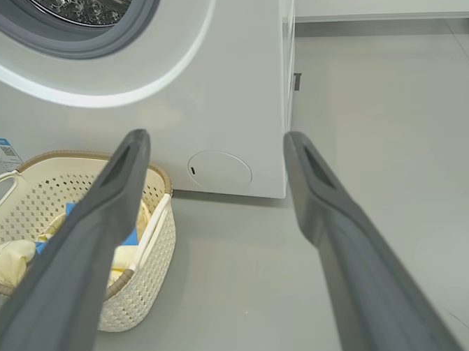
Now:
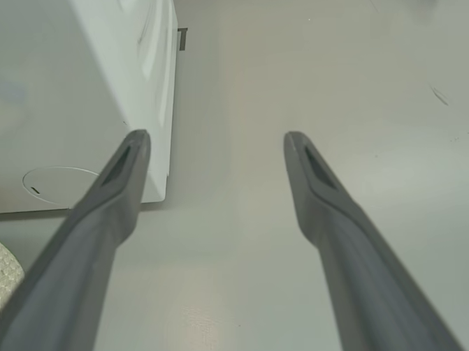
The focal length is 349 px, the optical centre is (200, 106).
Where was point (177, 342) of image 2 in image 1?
[292, 306]
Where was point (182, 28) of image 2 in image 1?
[297, 73]
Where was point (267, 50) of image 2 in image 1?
[373, 98]
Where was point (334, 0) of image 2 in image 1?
[438, 63]
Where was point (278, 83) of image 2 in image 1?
[383, 125]
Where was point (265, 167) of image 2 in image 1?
[369, 190]
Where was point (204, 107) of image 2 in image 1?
[315, 136]
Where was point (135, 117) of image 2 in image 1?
[285, 121]
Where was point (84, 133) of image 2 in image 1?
[250, 127]
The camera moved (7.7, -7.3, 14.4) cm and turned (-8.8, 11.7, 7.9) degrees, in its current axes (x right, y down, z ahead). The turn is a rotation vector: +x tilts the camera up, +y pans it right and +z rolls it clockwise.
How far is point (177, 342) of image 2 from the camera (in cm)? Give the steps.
In image 1: (292, 306)
Lens distortion: small
Corrected for the turn = (292, 306) rotated by (8.8, -11.7, -7.9) degrees = (235, 226)
Disparity in y = 226 − 342 = -116 px
Pixels from centre = 226 − 106 = 120 px
Depth = (focal length × move down − pixels from centre × move ahead) / disparity = (349 × (-7.3) − 120 × 14.4) / (-116) = (-2547.7 − 1728) / (-116) = -4275.7 / (-116) = 36.9 cm
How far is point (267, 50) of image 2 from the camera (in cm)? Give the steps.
In image 1: (373, 98)
Lens distortion: small
Corrected for the turn = (373, 98) rotated by (8.8, -11.7, -7.9) degrees = (288, 29)
Disparity in x = 288 − 267 = 21 px
Pixels from centre = 288 − 200 = 88 px
Depth = (focal length × move right − pixels from centre × move ahead) / disparity = (349 × 7.7 − 88 × 14.4) / 21 = (2687.3 − 1267.2) / 21 = 1420.1 / 21 = 67.6 cm
